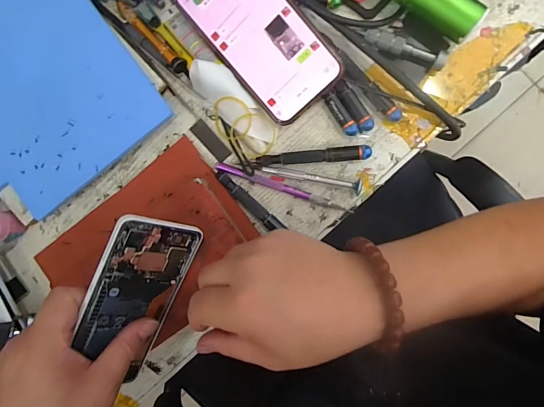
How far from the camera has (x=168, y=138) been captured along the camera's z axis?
37.3 centimetres

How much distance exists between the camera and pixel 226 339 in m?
0.28

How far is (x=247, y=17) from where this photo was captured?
333 millimetres

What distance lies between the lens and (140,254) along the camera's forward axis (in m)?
0.30

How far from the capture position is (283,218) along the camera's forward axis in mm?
364

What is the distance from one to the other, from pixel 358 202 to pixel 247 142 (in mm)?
121

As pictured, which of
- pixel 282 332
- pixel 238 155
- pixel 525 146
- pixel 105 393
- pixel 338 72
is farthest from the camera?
pixel 525 146

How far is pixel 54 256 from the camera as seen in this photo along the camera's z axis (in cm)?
38.4

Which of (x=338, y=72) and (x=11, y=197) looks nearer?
(x=338, y=72)

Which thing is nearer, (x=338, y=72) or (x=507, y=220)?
(x=507, y=220)

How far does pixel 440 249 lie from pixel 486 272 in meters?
0.03

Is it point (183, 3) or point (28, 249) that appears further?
point (28, 249)

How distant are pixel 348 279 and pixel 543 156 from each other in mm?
1146

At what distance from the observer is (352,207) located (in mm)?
358

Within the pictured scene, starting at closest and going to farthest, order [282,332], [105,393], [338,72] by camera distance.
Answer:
[282,332], [105,393], [338,72]

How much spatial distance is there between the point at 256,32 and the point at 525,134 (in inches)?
42.27

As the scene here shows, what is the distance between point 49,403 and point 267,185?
0.23 meters

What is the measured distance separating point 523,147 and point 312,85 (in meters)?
1.04

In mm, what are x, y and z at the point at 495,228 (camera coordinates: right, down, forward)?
(166, 19, 283)

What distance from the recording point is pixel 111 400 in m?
0.28

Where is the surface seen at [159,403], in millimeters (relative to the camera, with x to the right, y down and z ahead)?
(-164, 292, 555)

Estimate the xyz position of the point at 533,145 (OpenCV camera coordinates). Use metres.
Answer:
(0.760, -0.170, 1.105)

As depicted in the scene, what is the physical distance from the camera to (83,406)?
0.27 m
